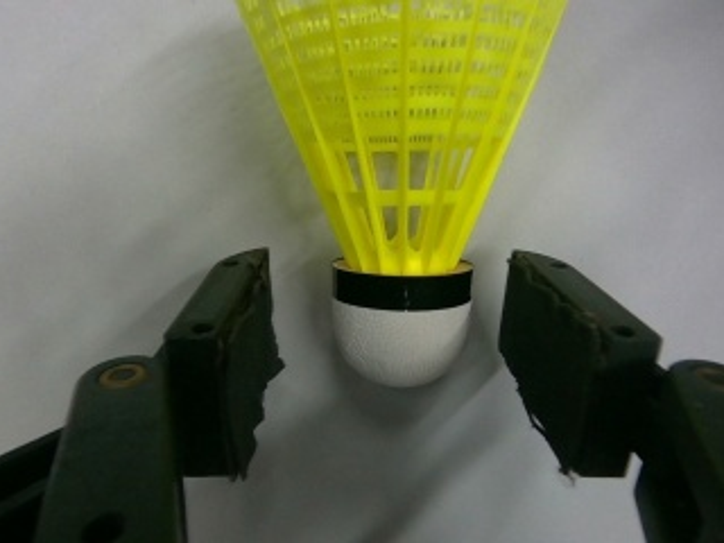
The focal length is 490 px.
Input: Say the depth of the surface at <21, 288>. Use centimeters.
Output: roughly 10.4 cm
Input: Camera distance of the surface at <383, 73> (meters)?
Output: roughly 0.066 m
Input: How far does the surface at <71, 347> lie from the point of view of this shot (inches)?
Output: roughly 4.1 in
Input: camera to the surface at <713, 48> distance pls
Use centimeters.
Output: roughly 12.9 cm
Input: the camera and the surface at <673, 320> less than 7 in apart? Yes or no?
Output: yes
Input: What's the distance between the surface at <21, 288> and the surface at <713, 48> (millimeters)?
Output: roughly 178 mm
